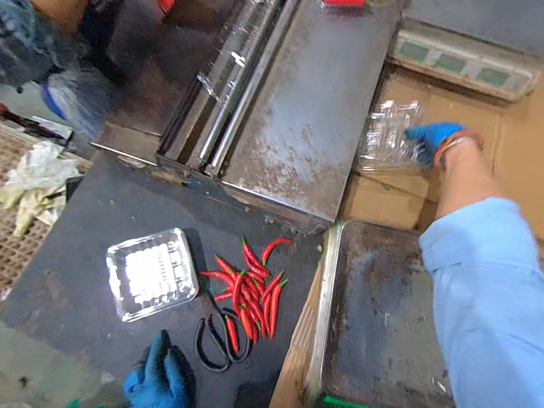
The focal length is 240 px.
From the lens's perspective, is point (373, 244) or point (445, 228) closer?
point (445, 228)

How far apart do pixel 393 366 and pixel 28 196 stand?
0.966 metres

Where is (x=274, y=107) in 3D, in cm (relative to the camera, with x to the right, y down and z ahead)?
(0.4, -15.2, 38.1)

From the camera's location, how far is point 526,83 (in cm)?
50.9

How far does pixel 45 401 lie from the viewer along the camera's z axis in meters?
1.034

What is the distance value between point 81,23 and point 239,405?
0.673m

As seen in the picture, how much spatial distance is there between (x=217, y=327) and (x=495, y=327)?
0.398 meters

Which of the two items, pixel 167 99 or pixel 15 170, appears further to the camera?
pixel 15 170

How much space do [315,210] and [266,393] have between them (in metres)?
0.340

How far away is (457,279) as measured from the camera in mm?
239

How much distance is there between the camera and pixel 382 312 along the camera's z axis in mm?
355

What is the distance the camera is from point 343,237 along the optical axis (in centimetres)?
36.5

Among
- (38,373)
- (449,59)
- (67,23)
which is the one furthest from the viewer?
(38,373)

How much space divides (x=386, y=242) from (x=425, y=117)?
14.22 inches

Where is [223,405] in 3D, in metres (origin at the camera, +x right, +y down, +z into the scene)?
(-0.083, 0.345, 0.416)

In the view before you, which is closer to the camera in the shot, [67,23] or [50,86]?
[67,23]

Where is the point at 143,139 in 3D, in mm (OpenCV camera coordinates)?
(-225, -113, 425)

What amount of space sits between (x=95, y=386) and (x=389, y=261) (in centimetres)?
137.5

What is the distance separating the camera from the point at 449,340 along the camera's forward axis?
226mm

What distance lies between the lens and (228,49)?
0.406 meters

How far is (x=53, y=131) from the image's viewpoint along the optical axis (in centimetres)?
143.1

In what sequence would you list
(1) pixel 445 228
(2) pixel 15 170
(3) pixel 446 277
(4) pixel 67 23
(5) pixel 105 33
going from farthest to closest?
(2) pixel 15 170, (5) pixel 105 33, (4) pixel 67 23, (1) pixel 445 228, (3) pixel 446 277

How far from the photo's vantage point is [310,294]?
45.7cm
